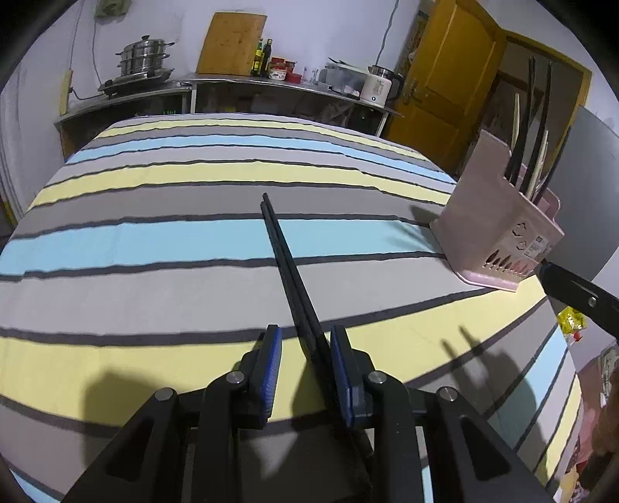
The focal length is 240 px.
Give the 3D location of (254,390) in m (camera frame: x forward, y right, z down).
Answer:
(0.073, -0.018, 0.041)

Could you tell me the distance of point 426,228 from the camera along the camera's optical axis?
251 millimetres

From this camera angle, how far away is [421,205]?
0.950 ft

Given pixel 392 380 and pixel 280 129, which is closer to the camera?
pixel 392 380

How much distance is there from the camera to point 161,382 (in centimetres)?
9.4

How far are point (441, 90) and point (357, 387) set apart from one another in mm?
1785

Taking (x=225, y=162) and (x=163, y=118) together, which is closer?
(x=225, y=162)

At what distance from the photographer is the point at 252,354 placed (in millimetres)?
96

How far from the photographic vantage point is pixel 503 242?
0.170 metres

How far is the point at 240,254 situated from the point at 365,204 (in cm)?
14.8

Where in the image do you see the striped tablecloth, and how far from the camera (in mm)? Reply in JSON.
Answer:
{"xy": [155, 247], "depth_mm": 144}

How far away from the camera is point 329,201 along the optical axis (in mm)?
229

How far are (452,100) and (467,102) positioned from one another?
182mm

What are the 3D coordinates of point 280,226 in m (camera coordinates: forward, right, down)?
(0.187, -0.021, -0.034)

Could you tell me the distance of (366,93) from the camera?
0.977 metres

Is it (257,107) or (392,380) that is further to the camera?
(257,107)

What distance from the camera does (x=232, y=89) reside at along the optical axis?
1005mm

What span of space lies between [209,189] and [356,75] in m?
1.381
